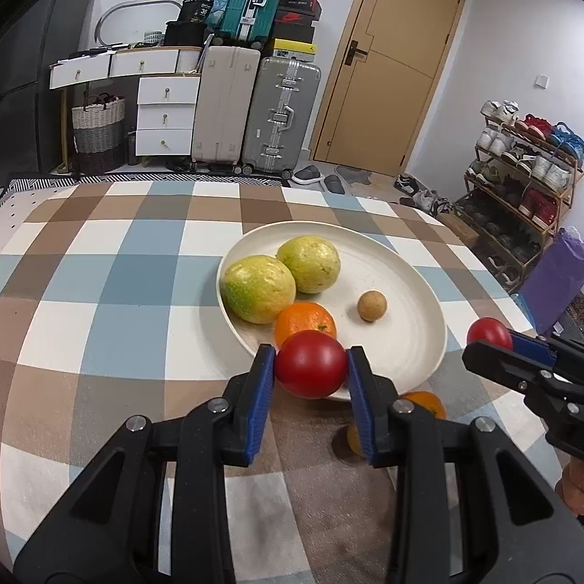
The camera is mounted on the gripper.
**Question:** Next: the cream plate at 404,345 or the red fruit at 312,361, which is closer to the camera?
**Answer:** the red fruit

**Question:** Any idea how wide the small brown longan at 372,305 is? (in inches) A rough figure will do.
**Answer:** 1 in

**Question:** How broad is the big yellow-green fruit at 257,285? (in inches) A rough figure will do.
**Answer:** 2 in

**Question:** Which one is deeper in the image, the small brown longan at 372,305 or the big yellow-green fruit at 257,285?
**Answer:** the small brown longan

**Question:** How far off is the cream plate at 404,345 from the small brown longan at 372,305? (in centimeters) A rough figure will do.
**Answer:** 5 cm

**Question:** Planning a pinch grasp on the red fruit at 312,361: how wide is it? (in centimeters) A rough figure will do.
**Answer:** 3 cm

